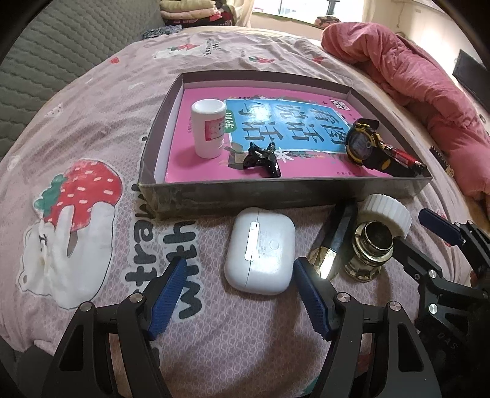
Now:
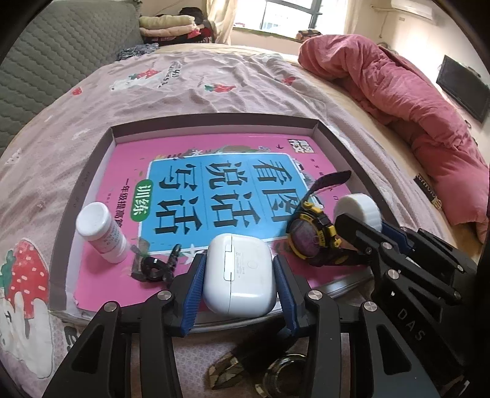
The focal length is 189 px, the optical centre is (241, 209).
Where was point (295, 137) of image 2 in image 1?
[334, 98]
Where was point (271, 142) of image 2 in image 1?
[317, 99]
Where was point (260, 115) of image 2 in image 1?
[308, 78]
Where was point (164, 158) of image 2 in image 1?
[236, 98]
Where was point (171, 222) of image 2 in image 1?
[258, 134]
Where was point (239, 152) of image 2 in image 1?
[296, 101]
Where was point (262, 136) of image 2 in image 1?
[309, 94]
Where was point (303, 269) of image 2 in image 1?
[360, 174]
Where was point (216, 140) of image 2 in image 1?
[275, 92]
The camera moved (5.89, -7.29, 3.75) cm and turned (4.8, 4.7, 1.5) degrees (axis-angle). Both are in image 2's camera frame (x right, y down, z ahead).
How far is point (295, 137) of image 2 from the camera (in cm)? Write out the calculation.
Same point in image 1: (334, 98)
Lens distortion: too large to triangulate
Depth by eye ≈ 25.9 cm
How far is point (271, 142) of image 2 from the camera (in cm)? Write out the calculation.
Same point in image 1: (317, 99)
Lens distortion: too large to triangulate
Depth by eye ≈ 24.2 cm
